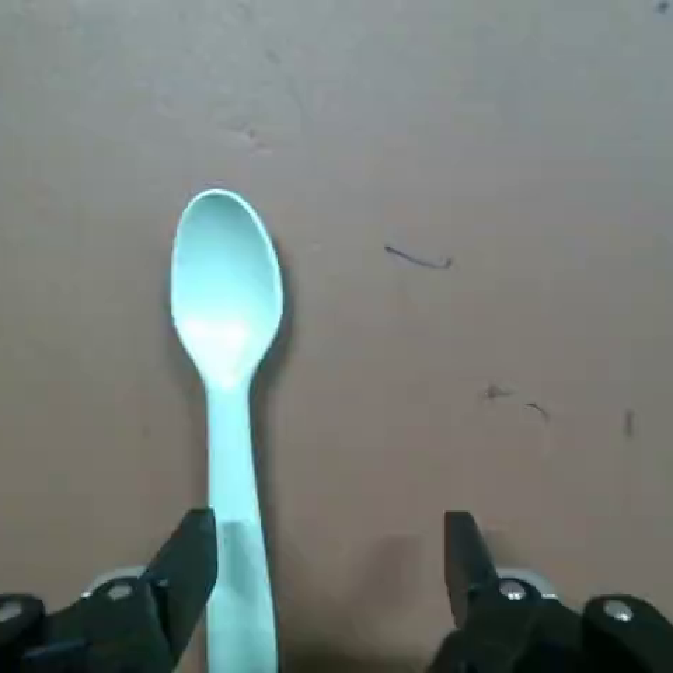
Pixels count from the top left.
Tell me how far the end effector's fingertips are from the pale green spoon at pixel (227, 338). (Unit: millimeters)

around 62 millimeters

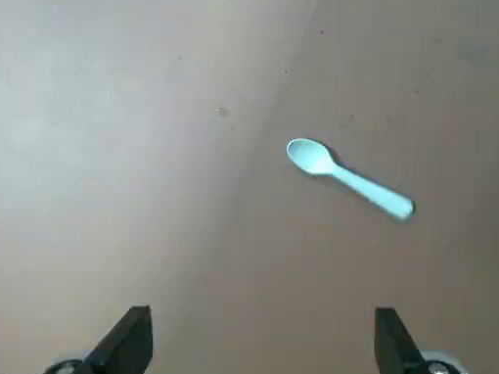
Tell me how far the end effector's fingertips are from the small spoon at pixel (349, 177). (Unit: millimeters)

around 268 millimeters

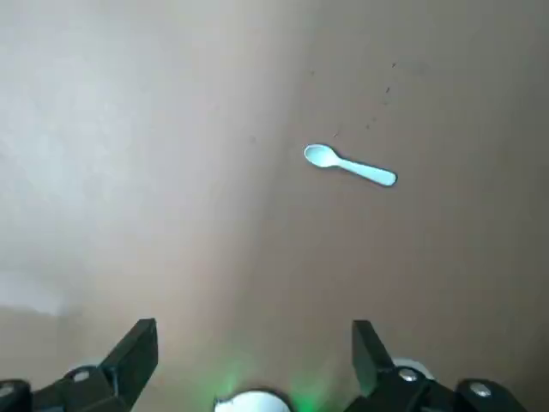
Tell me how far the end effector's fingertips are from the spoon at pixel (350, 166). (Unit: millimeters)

around 422 millimeters

